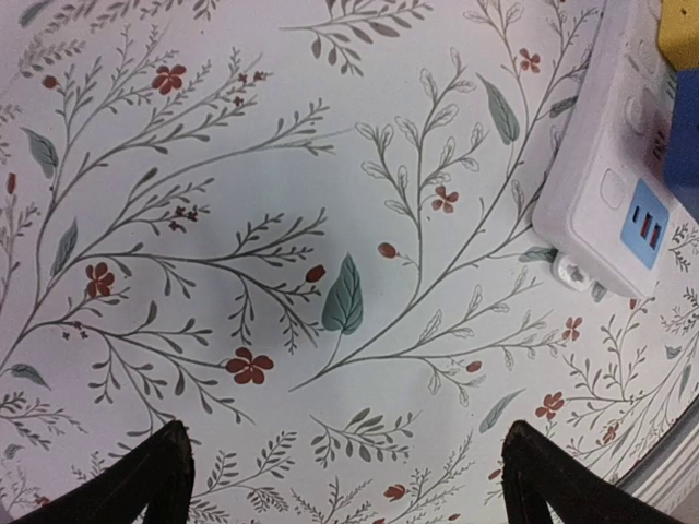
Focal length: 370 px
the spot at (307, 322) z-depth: 15 centimeters
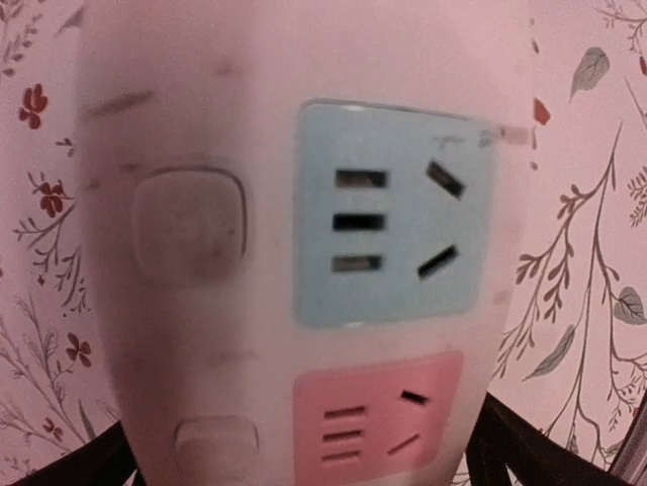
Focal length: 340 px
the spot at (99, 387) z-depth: 11 centimeters
